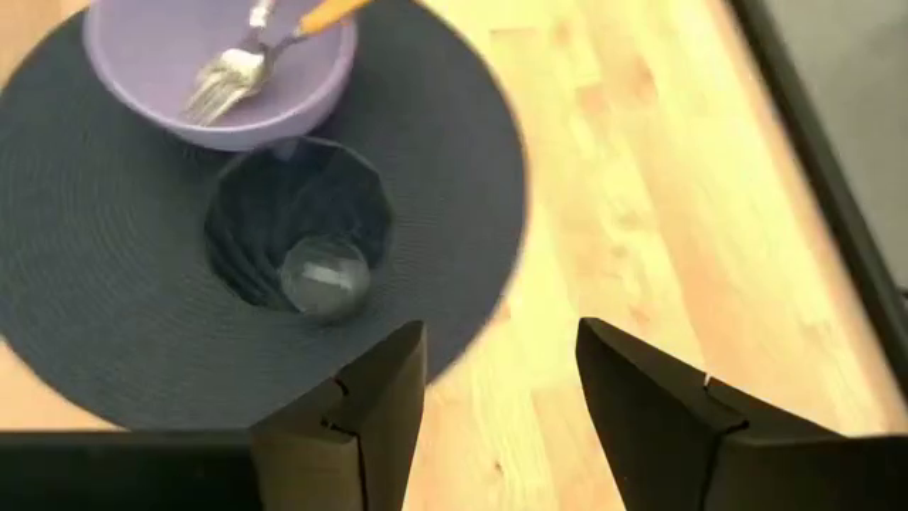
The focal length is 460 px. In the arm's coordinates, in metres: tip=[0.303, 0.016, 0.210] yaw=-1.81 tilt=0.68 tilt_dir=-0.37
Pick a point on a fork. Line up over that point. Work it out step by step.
Fork: at (231, 78)
Where the gripper would land: (437, 383)
Error right in the picture ≈ -0.151 m
Error up in the picture ≈ 0.201 m
Picture right, in the arm's axes = (cos(yaw), sin(yaw)) = (cos(-1.81), sin(-1.81)) = (-0.237, -0.972)
Picture up, in the arm's axes = (-sin(yaw), cos(yaw)) = (0.972, -0.237)
Move = error right * picture right + error up * picture up = -0.151 * (-0.237, -0.972) + 0.201 * (0.972, -0.237) = (0.231, 0.099) m
Goal = tip + move = (0.303, 0.016) + (0.231, 0.099) = (0.534, 0.115) m
Length of the move = sqrt(0.231^2 + 0.099^2) = 0.251 m
Lined up to begin with (within 0.02 m)? 0.251 >= 0.02, so no
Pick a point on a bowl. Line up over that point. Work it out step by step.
Bowl: at (152, 40)
Where the gripper would land: (437, 383)
Error right in the picture ≈ -0.195 m
Error up in the picture ≈ 0.210 m
Picture right, in the arm's axes = (cos(yaw), sin(yaw)) = (cos(-1.81), sin(-1.81)) = (-0.237, -0.972)
Picture up, in the arm's axes = (-sin(yaw), cos(yaw)) = (0.972, -0.237)
Move = error right * picture right + error up * picture up = -0.195 * (-0.237, -0.972) + 0.210 * (0.972, -0.237) = (0.250, 0.140) m
Goal = tip + move = (0.303, 0.016) + (0.250, 0.140) = (0.553, 0.156) m
Length of the move = sqrt(0.250^2 + 0.140^2) = 0.287 m
Lined up to begin with (within 0.02 m)? 0.287 >= 0.02, so no
